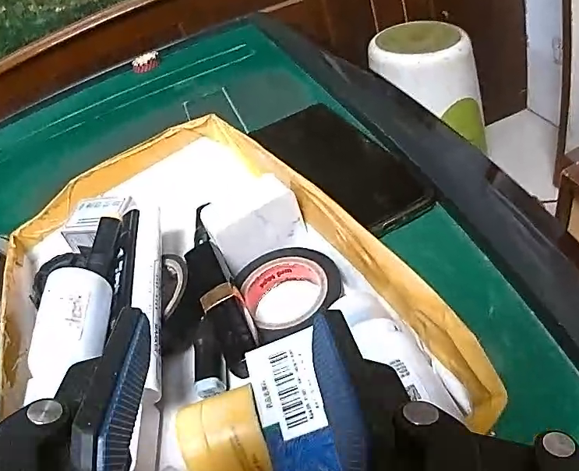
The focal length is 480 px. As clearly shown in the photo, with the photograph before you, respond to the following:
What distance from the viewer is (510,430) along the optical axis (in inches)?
7.35

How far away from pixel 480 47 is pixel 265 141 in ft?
4.418

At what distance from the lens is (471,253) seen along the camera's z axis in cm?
26.6

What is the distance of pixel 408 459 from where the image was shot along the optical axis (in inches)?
2.93

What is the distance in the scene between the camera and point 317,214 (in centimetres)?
26.7

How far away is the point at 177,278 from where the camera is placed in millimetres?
257

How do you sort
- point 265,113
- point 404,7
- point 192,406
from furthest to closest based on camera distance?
point 404,7
point 265,113
point 192,406

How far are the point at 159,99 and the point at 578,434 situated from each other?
0.530 meters

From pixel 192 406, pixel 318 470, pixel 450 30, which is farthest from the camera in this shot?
pixel 450 30

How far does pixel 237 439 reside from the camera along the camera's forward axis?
6.89 inches

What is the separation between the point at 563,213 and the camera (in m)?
0.928

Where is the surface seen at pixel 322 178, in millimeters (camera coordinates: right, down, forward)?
(23, -40, 337)

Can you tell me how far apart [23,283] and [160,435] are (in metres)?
0.171

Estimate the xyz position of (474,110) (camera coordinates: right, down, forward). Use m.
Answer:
(0.507, -0.328, 1.204)

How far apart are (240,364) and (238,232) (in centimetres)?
8.0

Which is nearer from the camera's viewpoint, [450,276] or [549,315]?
[549,315]

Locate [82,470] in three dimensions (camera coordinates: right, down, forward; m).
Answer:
(-0.033, 0.039, 0.067)

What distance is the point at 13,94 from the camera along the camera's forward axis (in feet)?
3.948

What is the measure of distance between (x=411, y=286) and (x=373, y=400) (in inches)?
4.53

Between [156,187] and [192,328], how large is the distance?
0.153 m

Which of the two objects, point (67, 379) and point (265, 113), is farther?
point (265, 113)

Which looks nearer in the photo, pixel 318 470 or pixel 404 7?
pixel 318 470

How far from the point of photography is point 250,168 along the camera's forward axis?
0.336 m
